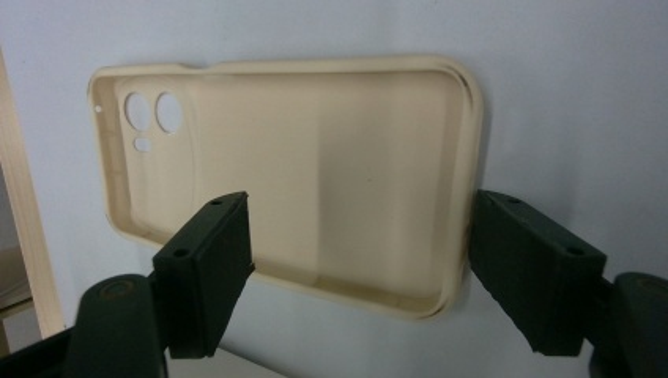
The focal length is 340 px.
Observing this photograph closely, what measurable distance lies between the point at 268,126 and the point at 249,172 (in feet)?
0.070

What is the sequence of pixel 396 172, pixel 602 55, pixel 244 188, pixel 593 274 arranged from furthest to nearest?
pixel 244 188 > pixel 396 172 > pixel 602 55 > pixel 593 274

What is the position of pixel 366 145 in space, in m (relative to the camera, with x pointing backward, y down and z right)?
(-0.115, -0.015, 0.011)

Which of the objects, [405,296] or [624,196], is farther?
[405,296]

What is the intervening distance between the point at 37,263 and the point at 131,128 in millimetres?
229

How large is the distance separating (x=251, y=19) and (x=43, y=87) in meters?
0.152

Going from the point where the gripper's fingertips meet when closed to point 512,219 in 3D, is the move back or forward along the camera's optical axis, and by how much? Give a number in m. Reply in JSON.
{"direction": "back", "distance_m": 0.038}

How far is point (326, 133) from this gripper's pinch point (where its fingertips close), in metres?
0.030

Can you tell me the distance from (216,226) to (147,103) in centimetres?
11.3

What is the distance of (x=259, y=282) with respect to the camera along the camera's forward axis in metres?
0.153

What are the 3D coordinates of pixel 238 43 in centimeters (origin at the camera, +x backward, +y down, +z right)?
(-12.9, -5.6, -3.6)

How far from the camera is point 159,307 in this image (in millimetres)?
64

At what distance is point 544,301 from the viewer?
66 millimetres

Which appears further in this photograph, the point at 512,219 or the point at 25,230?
the point at 25,230

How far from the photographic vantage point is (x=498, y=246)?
0.081 metres

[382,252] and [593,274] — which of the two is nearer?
[593,274]

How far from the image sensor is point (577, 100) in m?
0.088

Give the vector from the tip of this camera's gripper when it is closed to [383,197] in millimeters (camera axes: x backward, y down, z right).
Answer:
(-3, -5, 7)

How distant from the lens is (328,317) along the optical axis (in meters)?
0.140

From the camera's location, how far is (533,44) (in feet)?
0.294

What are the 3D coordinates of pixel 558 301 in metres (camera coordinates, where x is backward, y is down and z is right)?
(-0.064, 0.021, 0.042)

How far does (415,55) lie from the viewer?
3.92 inches

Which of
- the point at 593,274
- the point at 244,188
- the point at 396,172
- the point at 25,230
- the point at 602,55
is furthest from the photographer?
the point at 25,230

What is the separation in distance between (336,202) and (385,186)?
2.0 cm

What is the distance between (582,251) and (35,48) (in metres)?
0.262

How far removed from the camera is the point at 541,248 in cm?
6.7

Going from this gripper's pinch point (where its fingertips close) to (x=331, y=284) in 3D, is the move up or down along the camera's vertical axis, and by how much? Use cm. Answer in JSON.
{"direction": "down", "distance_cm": 2.9}
